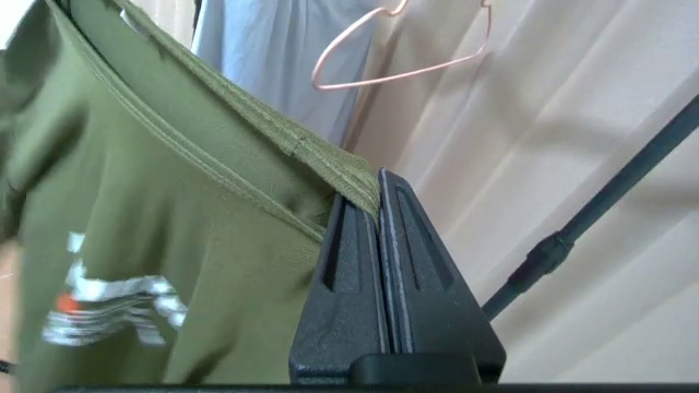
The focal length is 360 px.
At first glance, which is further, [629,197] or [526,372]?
[526,372]

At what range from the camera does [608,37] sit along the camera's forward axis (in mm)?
458

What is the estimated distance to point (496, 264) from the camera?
26.96 inches

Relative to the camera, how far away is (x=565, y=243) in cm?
41.0

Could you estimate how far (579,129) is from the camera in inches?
20.45

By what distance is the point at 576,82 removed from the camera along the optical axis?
0.50 m

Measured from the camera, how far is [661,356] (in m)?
0.59

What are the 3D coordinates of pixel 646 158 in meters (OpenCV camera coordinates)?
(0.296, -0.039, 0.349)

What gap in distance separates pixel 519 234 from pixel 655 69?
0.31 metres

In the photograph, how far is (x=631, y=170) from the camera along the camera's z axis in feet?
1.18

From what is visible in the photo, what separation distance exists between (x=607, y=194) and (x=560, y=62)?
0.22 metres

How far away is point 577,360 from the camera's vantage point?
0.68 metres

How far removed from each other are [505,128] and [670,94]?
0.20 m

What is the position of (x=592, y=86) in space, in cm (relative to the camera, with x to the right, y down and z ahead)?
(34.0, -15.6, 49.0)

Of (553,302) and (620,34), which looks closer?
(620,34)

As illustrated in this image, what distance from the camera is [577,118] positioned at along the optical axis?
0.52 metres

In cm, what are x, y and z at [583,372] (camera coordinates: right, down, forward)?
(45.5, 33.8, 67.9)

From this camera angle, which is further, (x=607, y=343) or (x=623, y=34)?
(x=607, y=343)

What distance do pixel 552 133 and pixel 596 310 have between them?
32.9 centimetres

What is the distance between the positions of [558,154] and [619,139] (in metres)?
0.08

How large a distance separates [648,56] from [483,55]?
20.3cm
